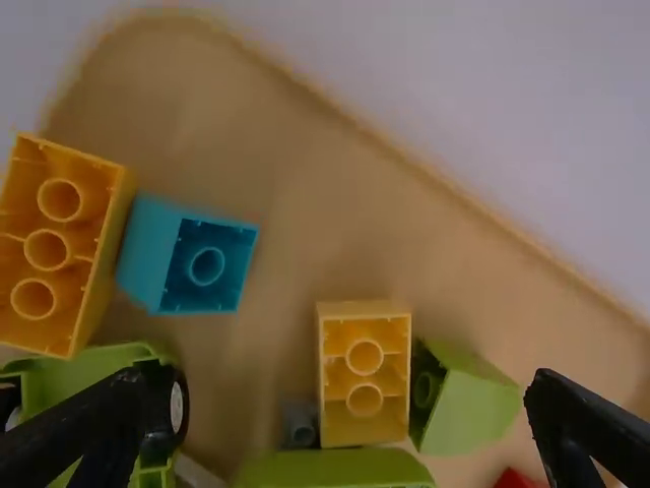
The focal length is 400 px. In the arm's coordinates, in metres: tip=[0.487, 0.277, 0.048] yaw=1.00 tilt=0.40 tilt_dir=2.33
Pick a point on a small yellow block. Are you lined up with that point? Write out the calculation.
Small yellow block: pixel (366, 341)
Where the gripper would land: (322, 338)
Gap right in the picture ≈ 0.015 m
Gap up in the picture ≈ -0.001 m
Picture right, in the arm's axes = (cos(yaw), sin(yaw)) = (cos(1.00), sin(1.00)) = (0.540, 0.841)
Picture up, in the arm's axes = (-sin(yaw), cos(yaw)) = (-0.841, 0.540)
Move = gap right × picture right + gap up × picture up = 0.015 × (0.540, 0.841) + (-0.001) × (-0.841, 0.540) = (0.009, 0.012) m
New position = tip + move = (0.487, 0.277) + (0.009, 0.012) = (0.496, 0.289) m
Length of the move = √(0.009² + 0.012²) = 0.015 m
Lined up (within 0.02 m)? 0.015 < 0.02, so yes
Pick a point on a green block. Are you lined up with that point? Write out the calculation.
Green block: pixel (473, 406)
Where the gripper would land: (322, 338)
Gap right in the picture ≈ 0.051 m
Gap up in the picture ≈ -0.023 m
Picture right, in the arm's axes = (cos(yaw), sin(yaw)) = (cos(1.00), sin(1.00)) = (0.540, 0.841)
Picture up, in the arm's axes = (-sin(yaw), cos(yaw)) = (-0.841, 0.540)
Move = gap right × picture right + gap up × picture up = 0.051 × (0.540, 0.841) + (-0.023) × (-0.841, 0.540) = (0.047, 0.030) m
New position = tip + move = (0.487, 0.277) + (0.047, 0.030) = (0.534, 0.307) m
Length of the move = √(0.047² + 0.030²) = 0.056 m
Lined up (within 0.02 m)? 0.056 ≥ 0.02, so no
